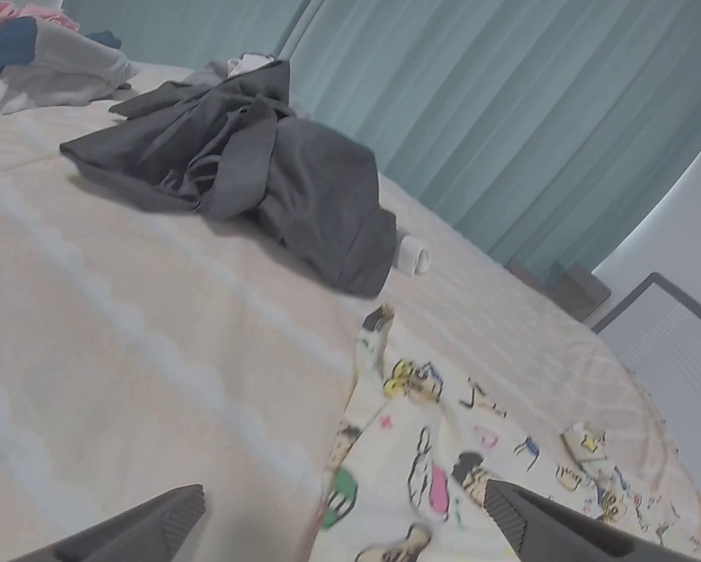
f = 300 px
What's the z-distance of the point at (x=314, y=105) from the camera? I'd say 1.219 m.
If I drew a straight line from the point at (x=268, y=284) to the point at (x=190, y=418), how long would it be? 0.121 m
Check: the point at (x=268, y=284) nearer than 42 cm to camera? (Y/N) Y.
